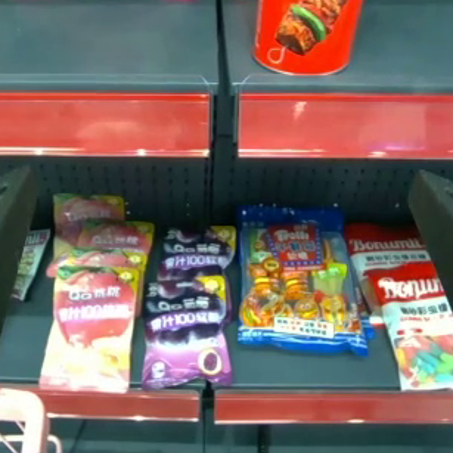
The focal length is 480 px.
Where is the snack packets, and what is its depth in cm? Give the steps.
Position in the image: (191, 316)
Edge pixels: (146, 334), (222, 330)
Size in the image = √((222 - 146)² + (334 - 330)²) = 76 px
Actual size ≈ 9.9 cm
Depth = focal length · actual size / size in the image = 480 · 9.9 / 76 = 62.5 cm
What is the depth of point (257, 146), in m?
0.304
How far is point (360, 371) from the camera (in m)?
0.591
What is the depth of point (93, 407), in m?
0.585
